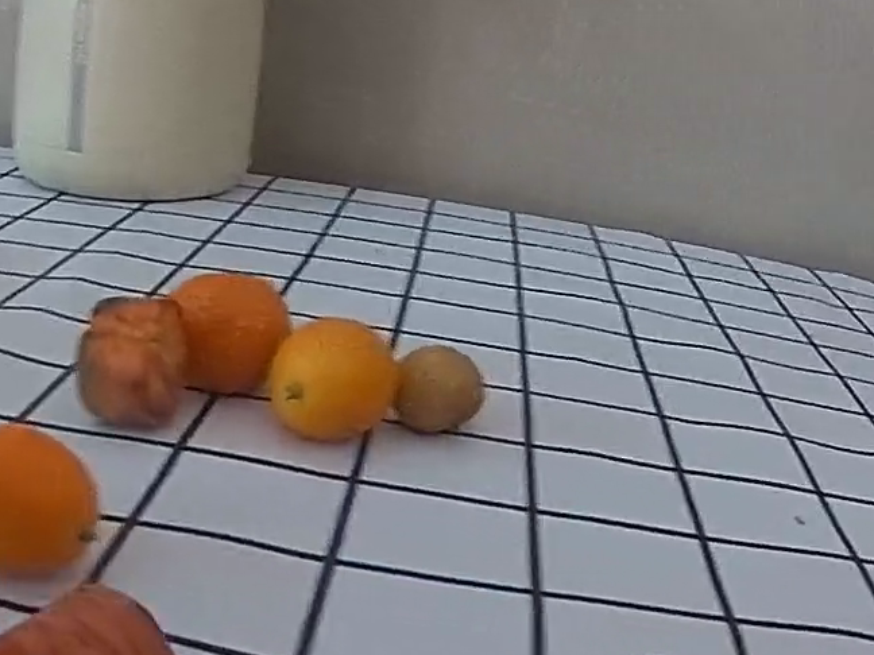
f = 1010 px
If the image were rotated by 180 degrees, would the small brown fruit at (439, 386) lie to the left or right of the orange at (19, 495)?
Left.
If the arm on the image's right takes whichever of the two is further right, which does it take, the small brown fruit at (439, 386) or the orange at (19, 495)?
The small brown fruit.
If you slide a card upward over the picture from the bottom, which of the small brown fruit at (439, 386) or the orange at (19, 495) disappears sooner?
The orange.
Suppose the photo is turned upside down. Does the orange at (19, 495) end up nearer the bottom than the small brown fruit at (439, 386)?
No.
